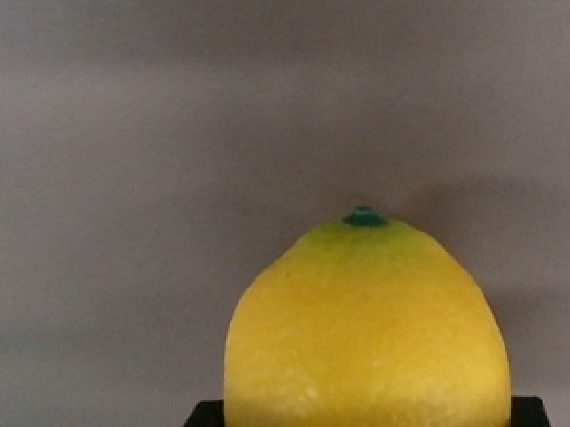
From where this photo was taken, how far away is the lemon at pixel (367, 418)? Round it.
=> approximately 5 inches
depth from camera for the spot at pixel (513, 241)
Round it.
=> approximately 7 inches
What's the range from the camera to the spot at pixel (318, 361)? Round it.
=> approximately 5 inches
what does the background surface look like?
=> it's a plain, dull grey surface with some soft shadows.
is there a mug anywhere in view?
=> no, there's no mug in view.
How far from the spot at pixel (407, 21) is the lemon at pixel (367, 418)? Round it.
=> approximately 3 inches
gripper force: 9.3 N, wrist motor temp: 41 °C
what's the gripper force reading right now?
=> 9.3 N
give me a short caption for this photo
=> yellow lemon close up between gripper tips
